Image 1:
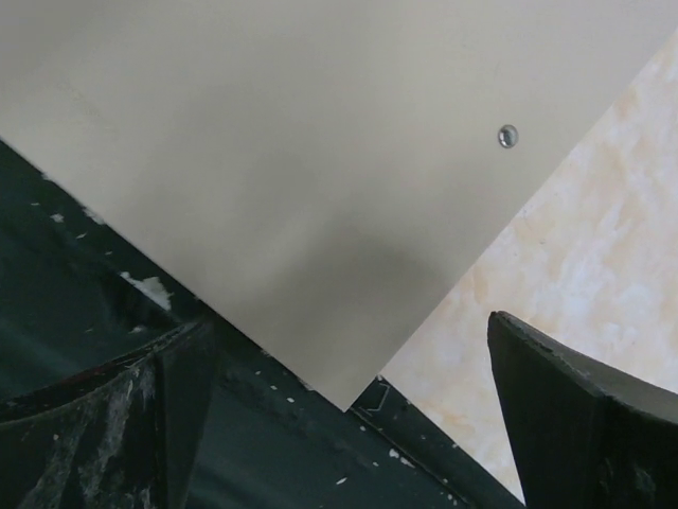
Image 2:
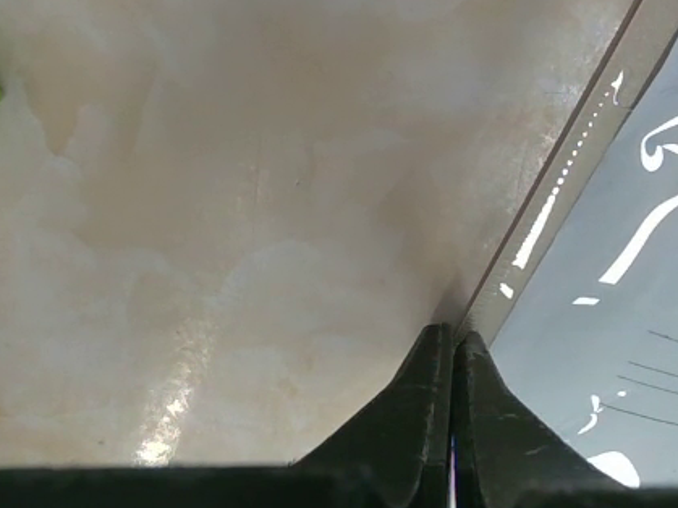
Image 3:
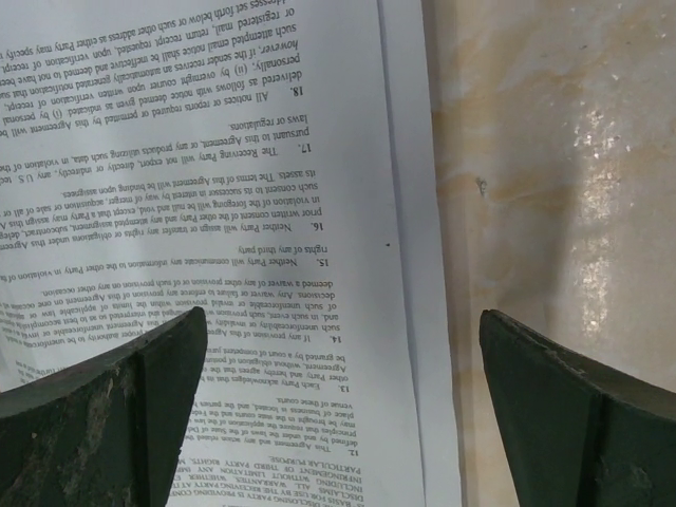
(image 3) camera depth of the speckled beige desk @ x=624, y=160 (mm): 129
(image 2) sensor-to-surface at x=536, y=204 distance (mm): 132
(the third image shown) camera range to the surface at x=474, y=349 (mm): 158
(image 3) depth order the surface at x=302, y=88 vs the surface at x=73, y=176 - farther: surface at x=73, y=176
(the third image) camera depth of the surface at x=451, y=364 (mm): 162
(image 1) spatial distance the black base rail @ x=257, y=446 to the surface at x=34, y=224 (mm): 106
